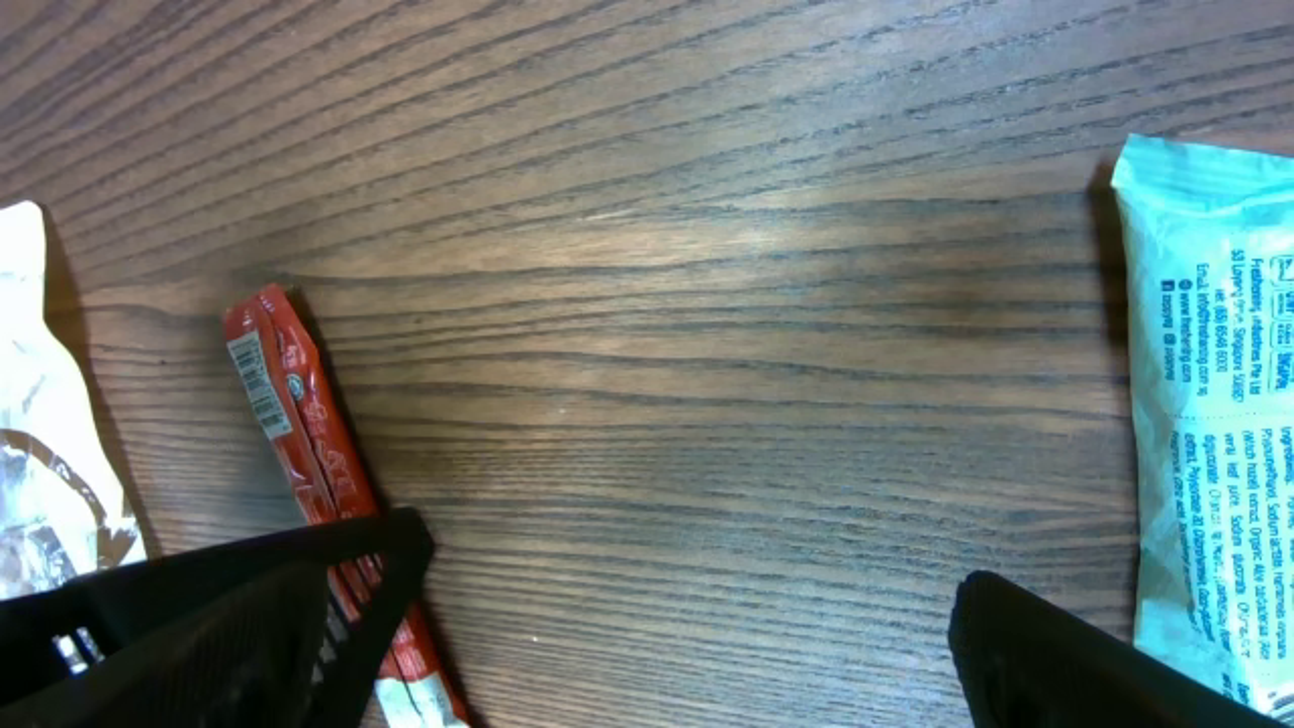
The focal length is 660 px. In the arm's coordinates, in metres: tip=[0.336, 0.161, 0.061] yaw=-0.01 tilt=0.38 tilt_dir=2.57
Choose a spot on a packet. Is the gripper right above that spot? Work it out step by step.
Packet: at (1206, 195)
Going straight down, the gripper lands at: (733, 446)
Error right in the picture ≈ 0.077 m
Error up in the picture ≈ 0.058 m
Picture right, in the arm's axes = (cos(yaw), sin(yaw)) = (cos(-0.01), sin(-0.01)) = (1.000, -0.010)
Picture up, in the arm's axes = (-sin(yaw), cos(yaw)) = (0.010, 1.000)
Move = error right * picture right + error up * picture up = 0.077 * (1.000, -0.010) + 0.058 * (0.010, 1.000) = (0.078, 0.057) m
Goal = tip + move = (0.336, 0.161) + (0.078, 0.057) = (0.414, 0.218) m
Length of the move = sqrt(0.078^2 + 0.057^2) = 0.097 m
Lined up (within 0.02 m)? 0.097 >= 0.02, so no
